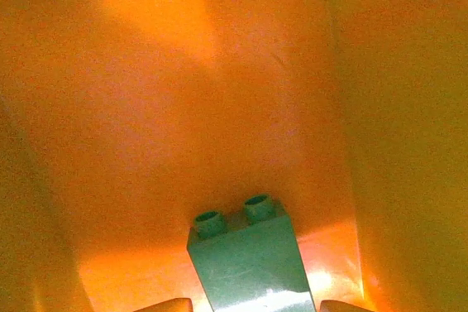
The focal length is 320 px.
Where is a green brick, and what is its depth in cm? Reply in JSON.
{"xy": [251, 269], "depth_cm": 9.4}
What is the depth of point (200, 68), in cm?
9.3
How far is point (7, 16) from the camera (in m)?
0.084
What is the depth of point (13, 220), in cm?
8.7
